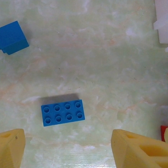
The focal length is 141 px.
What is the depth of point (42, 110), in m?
0.212
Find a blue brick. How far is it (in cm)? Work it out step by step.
Pixel: (62, 113)
Edges: (42, 116), (84, 109)
Size in pixels = sqrt((84 - 42)^2 + (116 - 109)^2) = 43 px
Real size ≈ 6.4 cm
Depth = focal length * real size / size in pixels = 141 * 6.4 / 43 = 21.0 cm
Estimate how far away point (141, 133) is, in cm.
23.9
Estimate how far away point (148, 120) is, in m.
0.243
